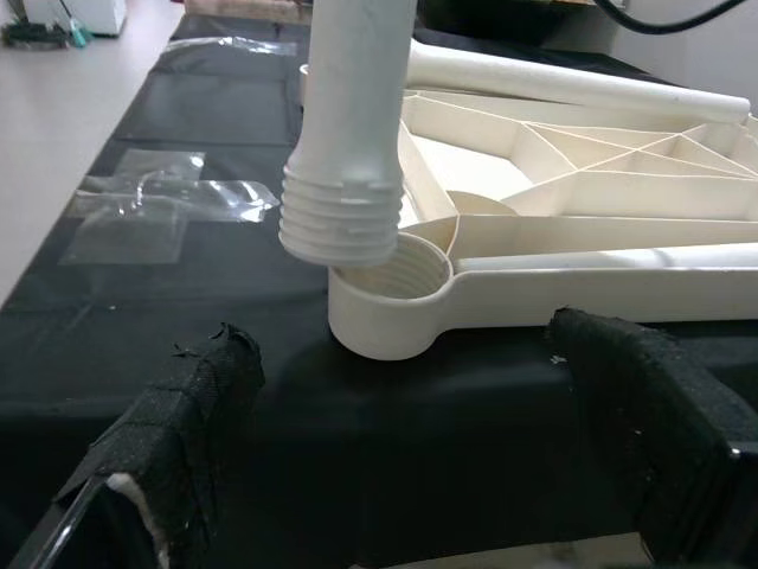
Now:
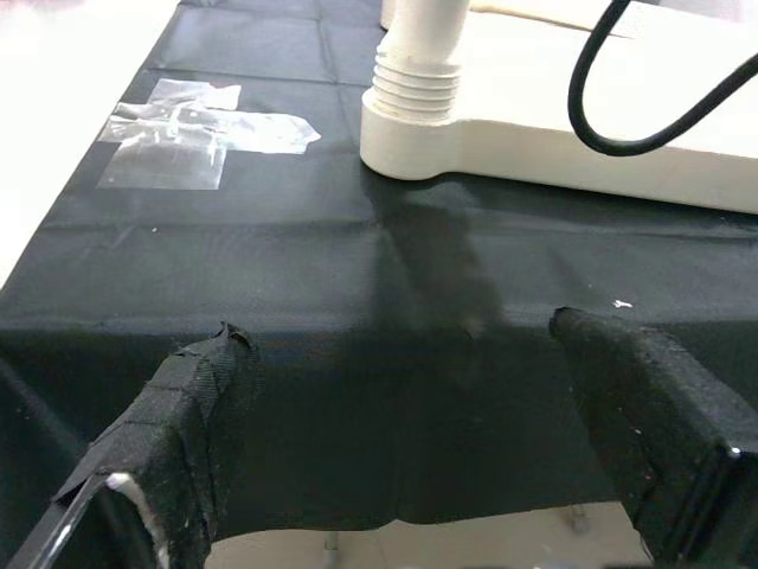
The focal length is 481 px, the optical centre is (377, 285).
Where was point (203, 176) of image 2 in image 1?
[163, 248]
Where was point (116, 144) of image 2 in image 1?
[80, 219]
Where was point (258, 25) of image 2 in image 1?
[226, 89]
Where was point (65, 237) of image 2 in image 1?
[24, 319]
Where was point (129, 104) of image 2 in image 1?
[95, 177]
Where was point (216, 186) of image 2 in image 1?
[176, 259]
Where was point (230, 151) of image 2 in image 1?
[191, 221]
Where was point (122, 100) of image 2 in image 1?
[89, 173]
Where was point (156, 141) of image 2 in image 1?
[120, 214]
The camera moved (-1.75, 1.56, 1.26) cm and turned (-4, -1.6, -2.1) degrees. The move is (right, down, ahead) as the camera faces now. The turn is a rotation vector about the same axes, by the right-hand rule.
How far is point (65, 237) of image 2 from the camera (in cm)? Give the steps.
In image 1: (24, 319)
Lens distortion: small
Without the rotation = (24, 319) rotated by (4, 1.6, 2.1) degrees = (44, 273)
Parallax in y = 273 - 237 = 36 px
Pixels from centre = 273 - 285 = -12 px
Depth = (focal length * move down - pixels from centre * move ahead) / parallax = (481 * 1.56 - (-12) * 1.26) / 36 = (750.36 - (-15.12)) / 36 = 765.48 / 36 = 21.3 cm
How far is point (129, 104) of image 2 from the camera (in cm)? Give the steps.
In image 1: (95, 177)
Lens distortion: small
Without the rotation = (95, 177) rotated by (4, 1.6, 2.1) degrees = (112, 133)
Parallax in y = 133 - 104 = 29 px
Pixels from centre = 133 - 285 = -152 px
Depth = (focal length * move down - pixels from centre * move ahead) / parallax = (481 * 1.56 - (-152) * 1.26) / 29 = (750.36 - (-191.52)) / 29 = 941.88 / 29 = 32.5 cm
